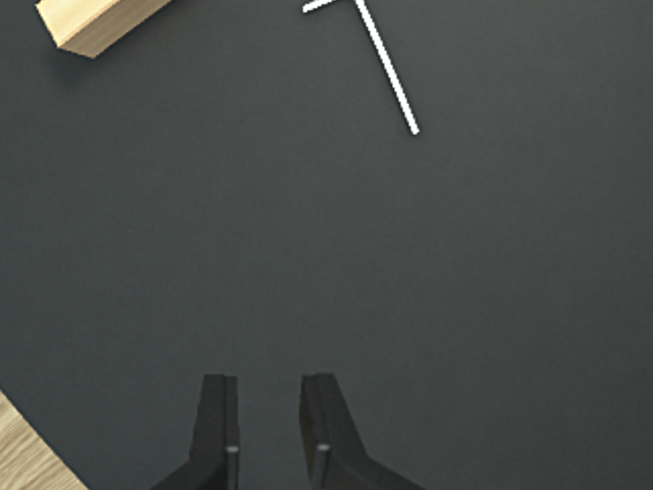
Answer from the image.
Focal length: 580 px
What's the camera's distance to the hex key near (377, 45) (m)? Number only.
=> 0.247
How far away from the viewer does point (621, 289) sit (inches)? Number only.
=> 10.3
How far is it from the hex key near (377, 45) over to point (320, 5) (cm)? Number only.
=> 3.2
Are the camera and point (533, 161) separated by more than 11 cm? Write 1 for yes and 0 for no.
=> 1
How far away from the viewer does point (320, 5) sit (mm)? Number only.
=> 246
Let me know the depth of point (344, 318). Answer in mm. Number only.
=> 273
